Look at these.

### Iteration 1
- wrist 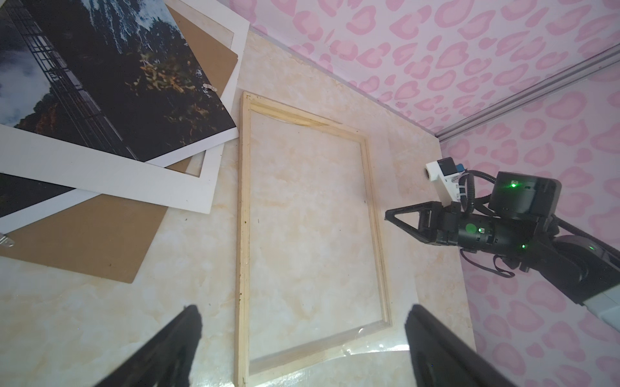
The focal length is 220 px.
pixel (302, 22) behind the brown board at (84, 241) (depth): 234 millimetres
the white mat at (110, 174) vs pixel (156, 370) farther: the white mat at (110, 174)

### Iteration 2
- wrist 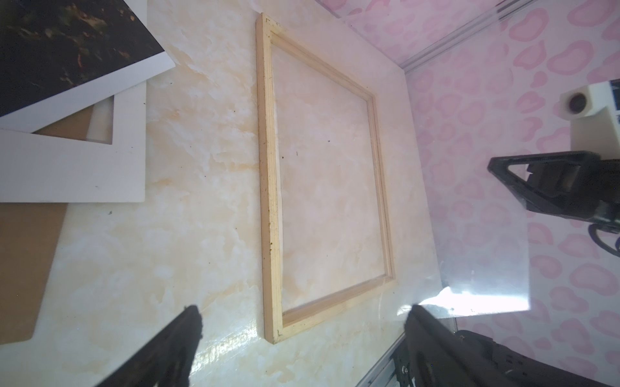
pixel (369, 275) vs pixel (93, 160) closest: pixel (93, 160)
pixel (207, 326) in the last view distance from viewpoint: 234 millimetres
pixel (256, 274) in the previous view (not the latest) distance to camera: 349 millimetres

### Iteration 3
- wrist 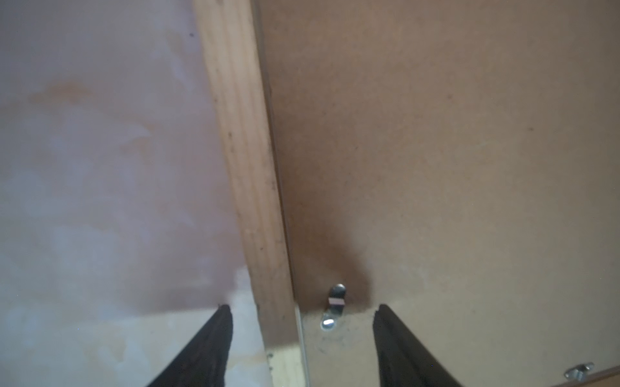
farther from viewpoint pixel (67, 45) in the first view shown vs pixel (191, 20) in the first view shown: pixel (191, 20) in the first view shown
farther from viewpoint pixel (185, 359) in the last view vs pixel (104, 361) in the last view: pixel (104, 361) in the last view
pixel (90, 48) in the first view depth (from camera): 300 millimetres
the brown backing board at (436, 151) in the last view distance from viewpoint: 97 millimetres
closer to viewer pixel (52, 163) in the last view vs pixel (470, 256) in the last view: pixel (52, 163) in the last view
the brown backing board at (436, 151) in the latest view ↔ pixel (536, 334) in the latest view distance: 149 millimetres
